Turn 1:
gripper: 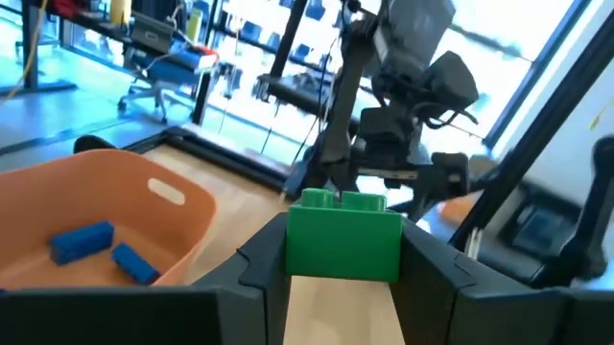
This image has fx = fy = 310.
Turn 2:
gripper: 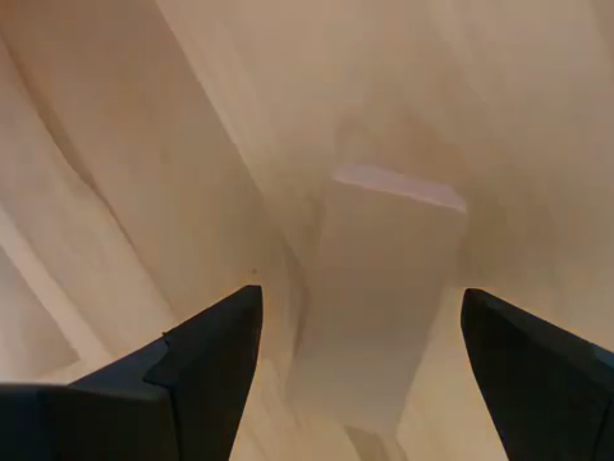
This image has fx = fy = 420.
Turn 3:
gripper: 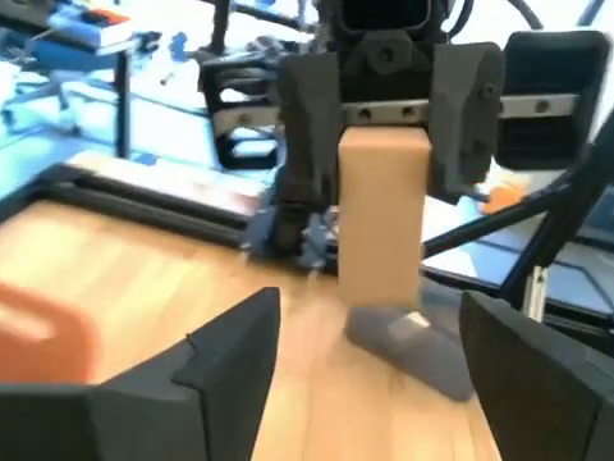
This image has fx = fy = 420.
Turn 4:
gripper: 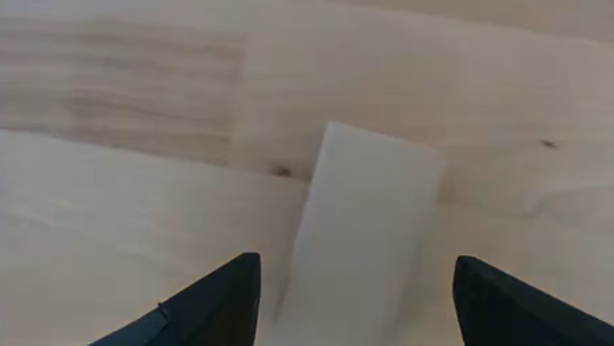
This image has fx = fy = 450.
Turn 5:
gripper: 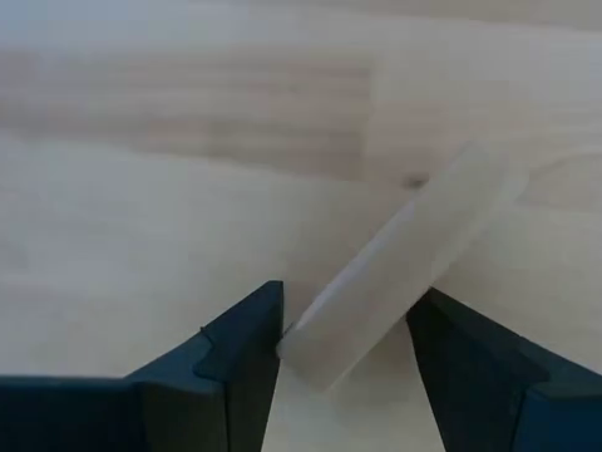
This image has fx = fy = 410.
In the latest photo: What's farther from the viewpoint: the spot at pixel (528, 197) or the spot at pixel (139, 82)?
the spot at pixel (139, 82)
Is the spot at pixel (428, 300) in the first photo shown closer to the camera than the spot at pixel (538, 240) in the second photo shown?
yes
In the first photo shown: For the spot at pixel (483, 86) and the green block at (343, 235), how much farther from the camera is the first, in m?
approximately 3.3 m
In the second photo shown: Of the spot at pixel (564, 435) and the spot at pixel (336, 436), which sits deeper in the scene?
the spot at pixel (336, 436)
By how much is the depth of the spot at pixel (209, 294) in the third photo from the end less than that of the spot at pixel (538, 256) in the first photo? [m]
2.6 m
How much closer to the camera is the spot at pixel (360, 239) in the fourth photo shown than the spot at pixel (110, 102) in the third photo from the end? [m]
3.0 m
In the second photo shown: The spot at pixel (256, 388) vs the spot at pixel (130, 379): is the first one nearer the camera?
no
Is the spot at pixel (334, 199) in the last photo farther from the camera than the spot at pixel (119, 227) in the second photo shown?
no
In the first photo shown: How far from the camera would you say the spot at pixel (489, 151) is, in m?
approximately 3.4 m
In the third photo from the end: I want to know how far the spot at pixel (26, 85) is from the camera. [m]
approximately 2.9 m
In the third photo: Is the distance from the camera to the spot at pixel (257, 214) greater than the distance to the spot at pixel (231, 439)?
yes
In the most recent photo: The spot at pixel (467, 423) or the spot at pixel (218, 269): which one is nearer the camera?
the spot at pixel (467, 423)
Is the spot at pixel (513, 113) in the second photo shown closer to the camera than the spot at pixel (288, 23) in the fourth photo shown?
yes
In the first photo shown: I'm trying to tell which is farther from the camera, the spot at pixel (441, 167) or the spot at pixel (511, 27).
the spot at pixel (511, 27)
